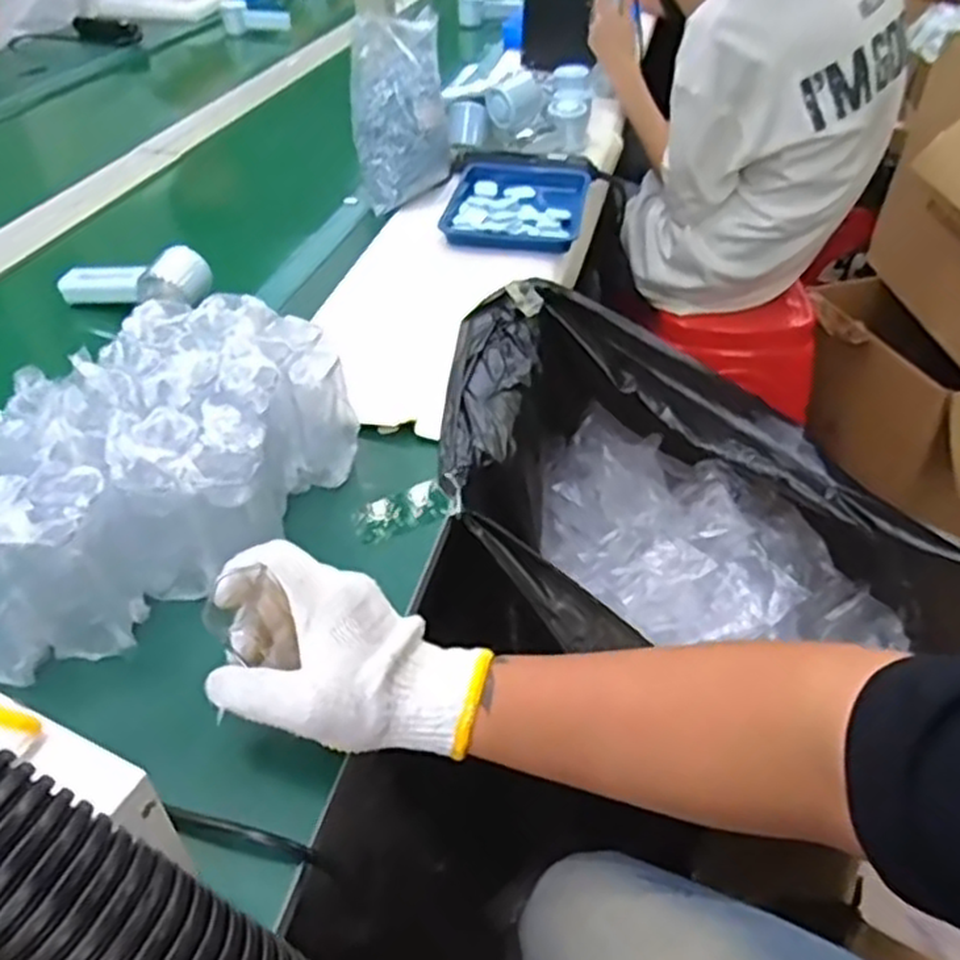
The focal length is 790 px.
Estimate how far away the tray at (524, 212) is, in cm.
98.5
